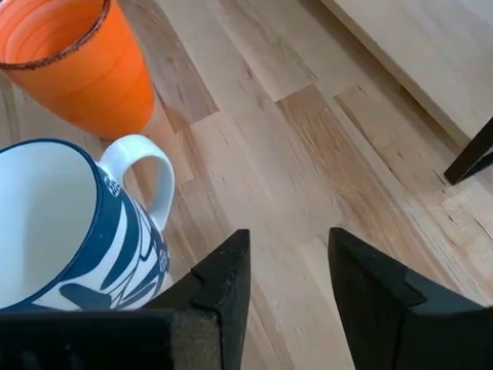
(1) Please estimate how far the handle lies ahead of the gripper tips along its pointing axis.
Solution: 6.8cm
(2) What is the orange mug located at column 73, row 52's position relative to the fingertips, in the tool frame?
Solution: left: 12.2cm, up: 6.1cm, forward: 11.5cm
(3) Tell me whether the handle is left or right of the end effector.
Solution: left
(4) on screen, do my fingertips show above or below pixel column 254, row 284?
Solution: above
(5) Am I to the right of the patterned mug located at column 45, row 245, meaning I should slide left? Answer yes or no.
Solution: yes
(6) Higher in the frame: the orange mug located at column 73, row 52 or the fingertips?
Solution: the orange mug located at column 73, row 52
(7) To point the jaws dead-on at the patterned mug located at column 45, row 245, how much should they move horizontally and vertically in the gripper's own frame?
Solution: left: 12.8cm, down: 3.7cm
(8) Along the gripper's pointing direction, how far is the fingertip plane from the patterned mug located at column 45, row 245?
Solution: 6.1cm
